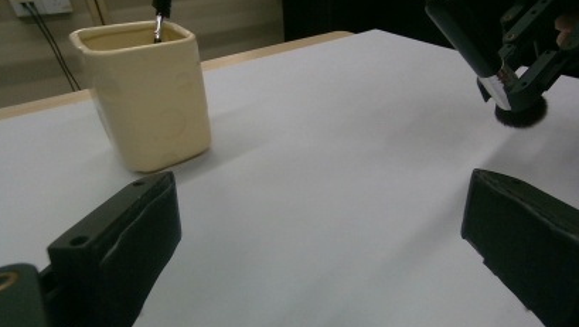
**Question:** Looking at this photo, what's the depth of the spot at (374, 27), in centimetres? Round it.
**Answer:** The camera is 130 centimetres from the spot at (374, 27).

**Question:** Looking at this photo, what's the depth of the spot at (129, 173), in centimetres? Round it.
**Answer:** The camera is 28 centimetres from the spot at (129, 173).

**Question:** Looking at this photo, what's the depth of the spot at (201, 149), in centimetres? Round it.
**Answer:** The camera is 29 centimetres from the spot at (201, 149).

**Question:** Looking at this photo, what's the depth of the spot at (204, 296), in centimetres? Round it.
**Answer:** The camera is 19 centimetres from the spot at (204, 296).

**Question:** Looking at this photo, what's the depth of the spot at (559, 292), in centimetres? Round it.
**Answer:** The camera is 6 centimetres from the spot at (559, 292).

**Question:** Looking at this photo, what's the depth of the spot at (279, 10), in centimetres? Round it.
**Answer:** The camera is 181 centimetres from the spot at (279, 10).

